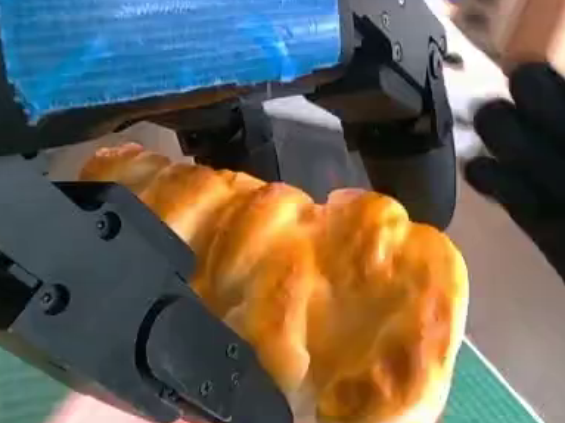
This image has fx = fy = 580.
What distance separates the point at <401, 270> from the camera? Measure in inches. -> 5.1 in
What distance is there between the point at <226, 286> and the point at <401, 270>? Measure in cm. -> 3.8 cm
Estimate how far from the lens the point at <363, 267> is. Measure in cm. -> 12.8 cm
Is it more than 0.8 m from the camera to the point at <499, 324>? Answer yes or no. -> Yes
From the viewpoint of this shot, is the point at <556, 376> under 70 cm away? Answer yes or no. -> No
